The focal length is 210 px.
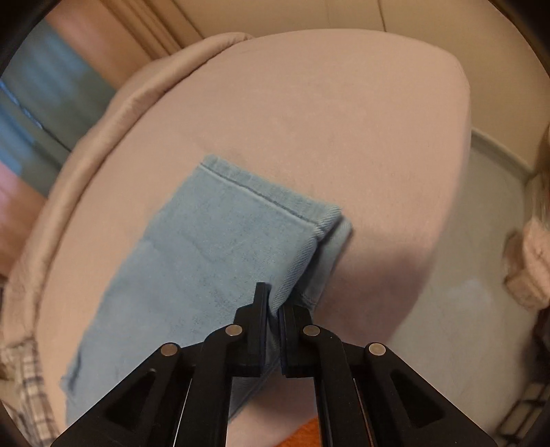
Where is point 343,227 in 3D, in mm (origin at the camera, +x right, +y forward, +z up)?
(42, 125, 3)

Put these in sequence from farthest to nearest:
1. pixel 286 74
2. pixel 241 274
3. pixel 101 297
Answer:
pixel 286 74 > pixel 101 297 > pixel 241 274

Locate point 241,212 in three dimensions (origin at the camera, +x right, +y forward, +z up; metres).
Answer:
(-0.026, 0.158, 0.016)

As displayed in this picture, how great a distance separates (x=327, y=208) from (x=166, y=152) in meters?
0.261

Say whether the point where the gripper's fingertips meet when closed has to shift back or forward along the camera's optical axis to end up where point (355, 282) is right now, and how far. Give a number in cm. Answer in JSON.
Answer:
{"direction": "back", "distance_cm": 2.0}

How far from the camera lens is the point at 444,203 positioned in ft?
0.340

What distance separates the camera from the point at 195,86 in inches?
15.21

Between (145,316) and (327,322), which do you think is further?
(145,316)

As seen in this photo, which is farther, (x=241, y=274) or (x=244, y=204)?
(x=244, y=204)

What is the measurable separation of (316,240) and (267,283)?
0.123 ft

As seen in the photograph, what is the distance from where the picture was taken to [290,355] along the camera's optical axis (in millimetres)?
68

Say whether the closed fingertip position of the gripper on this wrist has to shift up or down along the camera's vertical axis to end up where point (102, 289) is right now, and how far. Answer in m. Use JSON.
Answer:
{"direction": "down", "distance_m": 0.036}

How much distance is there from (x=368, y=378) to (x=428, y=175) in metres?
0.130

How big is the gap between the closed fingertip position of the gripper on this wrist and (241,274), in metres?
0.026

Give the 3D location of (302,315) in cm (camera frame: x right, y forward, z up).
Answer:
(1.2, 9.0, -3.7)

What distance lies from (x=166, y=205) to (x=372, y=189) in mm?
189

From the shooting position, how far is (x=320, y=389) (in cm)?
5.1

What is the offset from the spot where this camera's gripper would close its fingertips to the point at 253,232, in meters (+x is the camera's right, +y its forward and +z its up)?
(-0.016, 0.017, 0.037)

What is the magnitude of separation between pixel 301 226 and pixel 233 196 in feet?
0.215

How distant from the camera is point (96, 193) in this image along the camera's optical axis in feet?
1.227

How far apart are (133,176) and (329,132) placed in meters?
0.311

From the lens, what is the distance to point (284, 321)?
0.282 feet

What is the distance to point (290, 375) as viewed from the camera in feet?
0.211

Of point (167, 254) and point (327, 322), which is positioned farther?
point (167, 254)

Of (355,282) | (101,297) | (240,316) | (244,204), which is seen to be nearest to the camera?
(240,316)

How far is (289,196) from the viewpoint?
0.147 meters

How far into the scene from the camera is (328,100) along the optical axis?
18.6cm
